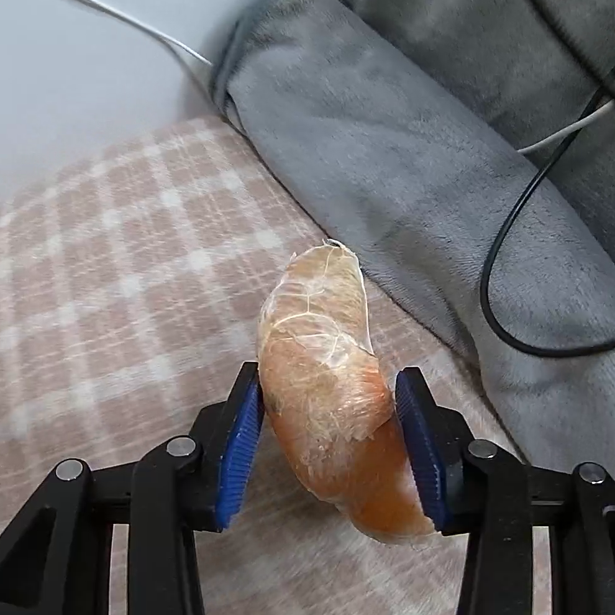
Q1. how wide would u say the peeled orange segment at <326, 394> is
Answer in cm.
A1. About 3.6cm.

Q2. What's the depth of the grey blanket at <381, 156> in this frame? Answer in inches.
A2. About 7.1in.

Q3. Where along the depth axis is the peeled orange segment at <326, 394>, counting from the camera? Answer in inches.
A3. About 4.0in.

